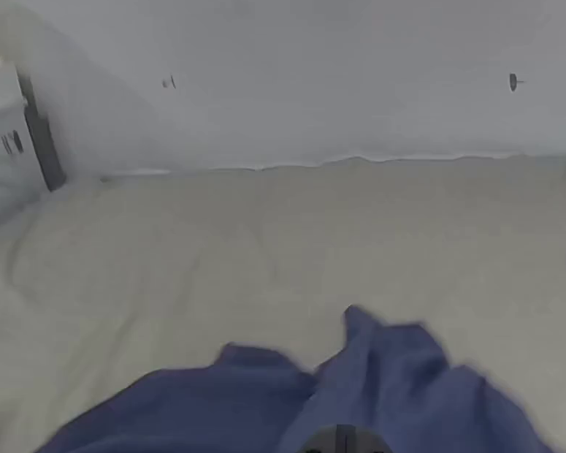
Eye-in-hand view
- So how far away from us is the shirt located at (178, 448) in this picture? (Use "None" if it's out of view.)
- 32.6 centimetres
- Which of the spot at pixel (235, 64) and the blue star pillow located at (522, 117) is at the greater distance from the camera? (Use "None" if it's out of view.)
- None
